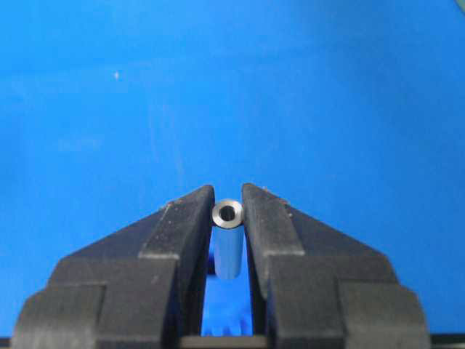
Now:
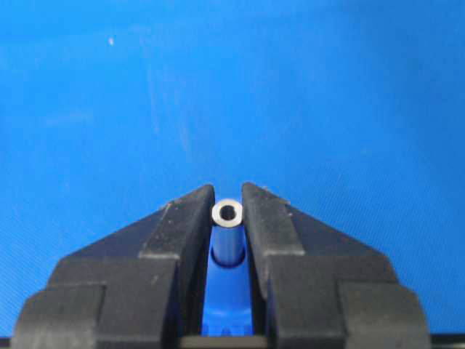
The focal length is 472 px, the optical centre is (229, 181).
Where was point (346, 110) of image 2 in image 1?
[321, 140]
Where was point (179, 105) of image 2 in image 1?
[172, 132]
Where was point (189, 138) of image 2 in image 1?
[181, 163]
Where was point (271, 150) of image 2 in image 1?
[252, 174]
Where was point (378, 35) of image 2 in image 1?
[353, 73]
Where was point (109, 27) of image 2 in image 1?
[112, 61]
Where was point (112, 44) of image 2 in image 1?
[114, 77]
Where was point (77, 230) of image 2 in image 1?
[79, 242]
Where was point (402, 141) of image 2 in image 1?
[368, 168]
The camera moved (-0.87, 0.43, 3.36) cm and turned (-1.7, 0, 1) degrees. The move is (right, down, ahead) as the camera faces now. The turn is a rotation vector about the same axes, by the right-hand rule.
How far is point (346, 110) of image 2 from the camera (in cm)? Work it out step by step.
Same point in image 1: (321, 140)
Lens distortion: small
Corrected for the turn = (321, 140) rotated by (1.7, 0, -1) degrees = (320, 124)
Disparity in x = 320 - 346 = -26 px
Pixels from centre = 320 - 229 = 91 px
Depth = (focal length * move right - pixels from centre * move ahead) / disparity = (472 * (-0.87) - 91 * 3.36) / (-26) = (-410.64 - 305.76) / (-26) = -716.4 / (-26) = 27.6 cm
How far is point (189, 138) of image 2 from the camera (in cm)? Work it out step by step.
Same point in image 1: (181, 163)
Lens distortion: small
Corrected for the turn = (181, 163) rotated by (1.7, 0, -1) degrees = (180, 150)
Disparity in y = 150 - 138 = 12 px
Pixels from centre = 150 - 181 = -31 px
Depth = (focal length * move down - pixels from centre * move ahead) / disparity = (472 * 0.43 - (-31) * 3.36) / 12 = (202.96 - (-104.16)) / 12 = 307.12 / 12 = 25.6 cm
